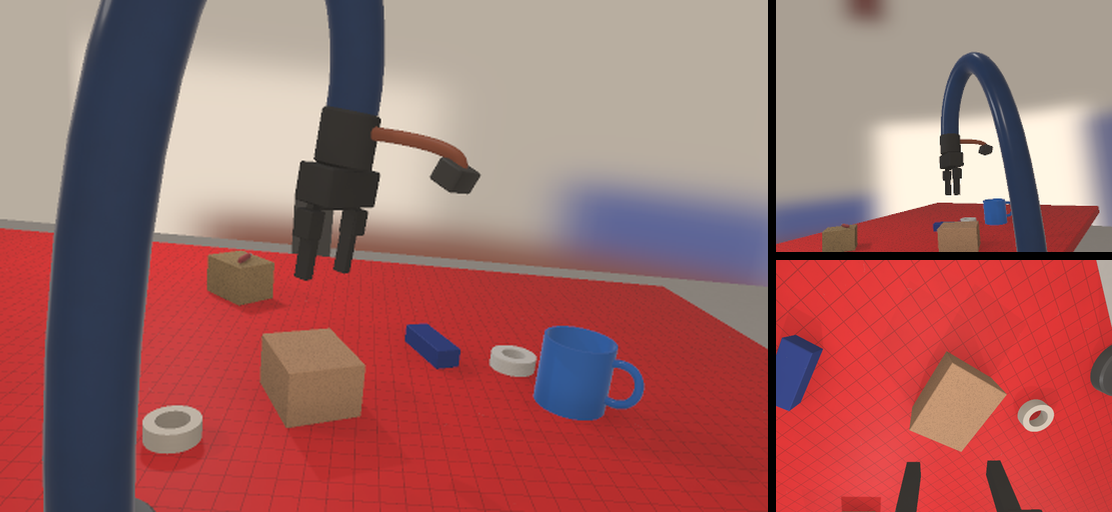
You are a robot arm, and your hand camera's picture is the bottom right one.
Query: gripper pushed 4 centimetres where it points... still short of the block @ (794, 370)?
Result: Yes
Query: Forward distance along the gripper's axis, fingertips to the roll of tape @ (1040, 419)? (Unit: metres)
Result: 0.149 metres
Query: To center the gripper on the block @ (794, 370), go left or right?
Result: Left
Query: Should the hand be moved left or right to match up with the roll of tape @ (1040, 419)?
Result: Right
